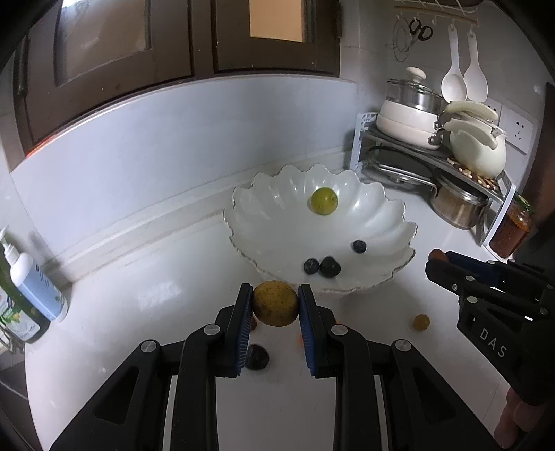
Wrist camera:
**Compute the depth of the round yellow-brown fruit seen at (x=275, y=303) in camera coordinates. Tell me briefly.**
10.4 centimeters or so.

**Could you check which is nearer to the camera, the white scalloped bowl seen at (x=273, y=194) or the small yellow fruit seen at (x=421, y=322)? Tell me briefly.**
I'd say the small yellow fruit.

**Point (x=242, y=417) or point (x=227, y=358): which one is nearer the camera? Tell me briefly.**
Should be point (x=227, y=358).

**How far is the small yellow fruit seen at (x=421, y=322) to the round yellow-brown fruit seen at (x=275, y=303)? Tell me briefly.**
roughly 22.6 centimeters

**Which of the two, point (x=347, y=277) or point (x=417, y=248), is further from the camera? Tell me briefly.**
Point (x=417, y=248) lies farther out.

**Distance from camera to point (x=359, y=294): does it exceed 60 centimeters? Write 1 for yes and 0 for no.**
0

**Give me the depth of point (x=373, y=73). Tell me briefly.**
Maybe 43.1 centimeters.

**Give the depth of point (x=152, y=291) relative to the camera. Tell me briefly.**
27.0 centimeters, roughly.

